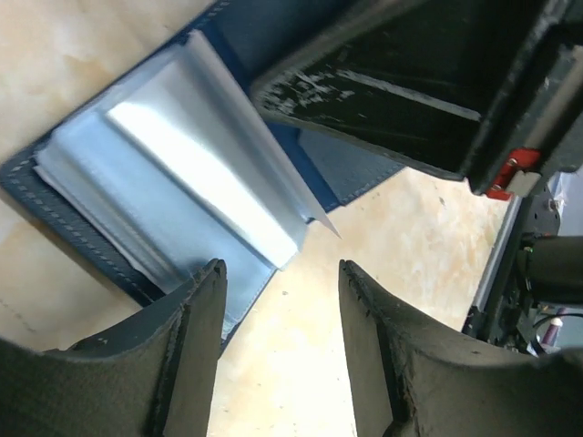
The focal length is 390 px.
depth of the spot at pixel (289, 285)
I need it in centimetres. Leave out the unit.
19

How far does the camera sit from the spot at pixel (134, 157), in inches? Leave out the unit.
5

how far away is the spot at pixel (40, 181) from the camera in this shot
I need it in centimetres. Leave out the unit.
12

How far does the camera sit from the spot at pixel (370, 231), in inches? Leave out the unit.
9

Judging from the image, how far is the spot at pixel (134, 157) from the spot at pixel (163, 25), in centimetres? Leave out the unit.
6

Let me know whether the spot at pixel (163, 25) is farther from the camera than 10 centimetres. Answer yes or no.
Yes

